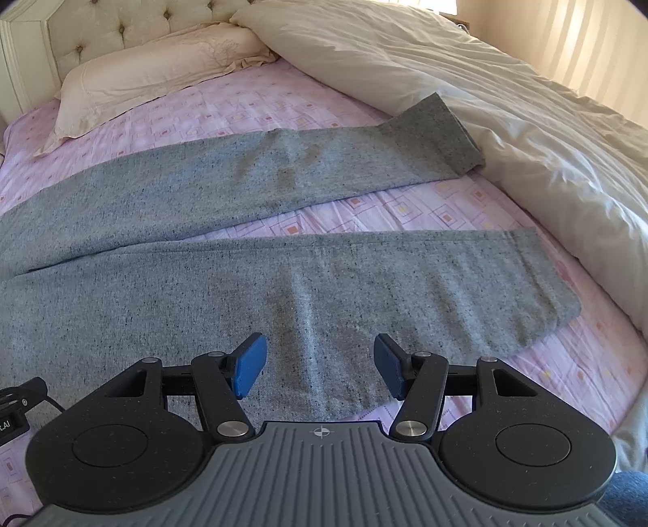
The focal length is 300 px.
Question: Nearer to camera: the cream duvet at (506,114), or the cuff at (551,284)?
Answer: The cuff

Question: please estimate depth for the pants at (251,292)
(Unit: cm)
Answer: 25.8cm

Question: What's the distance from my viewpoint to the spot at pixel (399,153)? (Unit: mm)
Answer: 406mm

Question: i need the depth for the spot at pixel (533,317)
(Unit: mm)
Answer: 246mm

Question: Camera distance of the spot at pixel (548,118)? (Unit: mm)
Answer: 437mm

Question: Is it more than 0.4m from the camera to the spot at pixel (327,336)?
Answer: No

